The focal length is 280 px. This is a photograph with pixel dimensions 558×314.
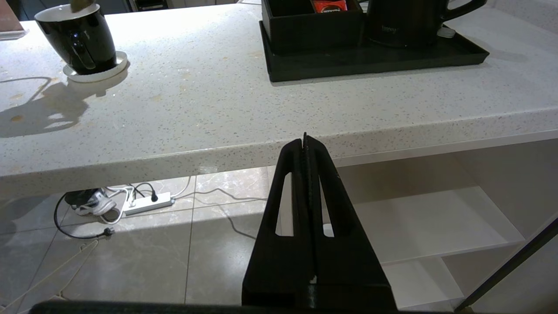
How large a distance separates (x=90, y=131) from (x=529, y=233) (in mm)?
931

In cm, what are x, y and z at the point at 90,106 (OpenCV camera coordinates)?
(-26.9, -7.6, 40.5)

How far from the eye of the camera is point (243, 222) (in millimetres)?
1254

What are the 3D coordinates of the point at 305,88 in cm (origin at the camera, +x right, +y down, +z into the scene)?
(4.0, -10.3, 41.1)

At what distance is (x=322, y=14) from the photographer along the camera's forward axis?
0.46 m

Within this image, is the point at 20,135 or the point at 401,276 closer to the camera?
the point at 20,135

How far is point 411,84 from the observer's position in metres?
0.41

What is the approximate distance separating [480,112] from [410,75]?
0.11 m

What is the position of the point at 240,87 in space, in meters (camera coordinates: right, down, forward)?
(-0.055, -0.106, 0.419)

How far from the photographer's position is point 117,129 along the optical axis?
1.192 ft

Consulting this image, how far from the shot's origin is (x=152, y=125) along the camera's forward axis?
36.6 cm

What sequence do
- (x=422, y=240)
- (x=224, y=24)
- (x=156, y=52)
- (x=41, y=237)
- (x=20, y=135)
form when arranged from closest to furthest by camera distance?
1. (x=20, y=135)
2. (x=156, y=52)
3. (x=224, y=24)
4. (x=422, y=240)
5. (x=41, y=237)

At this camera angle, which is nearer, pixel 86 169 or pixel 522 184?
pixel 86 169

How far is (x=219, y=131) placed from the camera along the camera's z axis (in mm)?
351

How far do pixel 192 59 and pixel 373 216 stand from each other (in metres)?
0.56

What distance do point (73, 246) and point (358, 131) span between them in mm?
1359

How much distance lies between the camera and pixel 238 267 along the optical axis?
112.3cm

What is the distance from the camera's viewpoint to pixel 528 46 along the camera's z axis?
1.577 feet

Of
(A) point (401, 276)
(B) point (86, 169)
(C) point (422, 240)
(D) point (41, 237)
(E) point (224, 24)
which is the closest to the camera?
(B) point (86, 169)

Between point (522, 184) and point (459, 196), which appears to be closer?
point (522, 184)

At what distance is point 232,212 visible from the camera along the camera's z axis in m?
1.29

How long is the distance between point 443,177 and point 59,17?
938mm

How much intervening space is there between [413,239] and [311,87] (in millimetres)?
494
